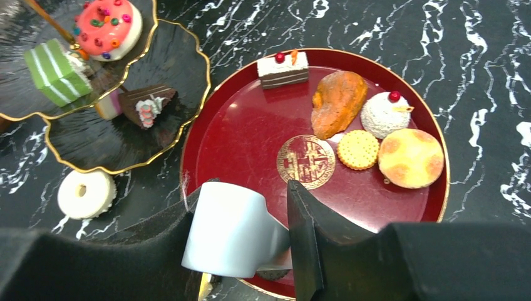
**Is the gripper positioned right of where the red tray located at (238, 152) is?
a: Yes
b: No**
a

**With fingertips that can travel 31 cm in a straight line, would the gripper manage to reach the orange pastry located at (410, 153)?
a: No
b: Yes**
b

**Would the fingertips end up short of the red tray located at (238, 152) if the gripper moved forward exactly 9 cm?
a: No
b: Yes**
b

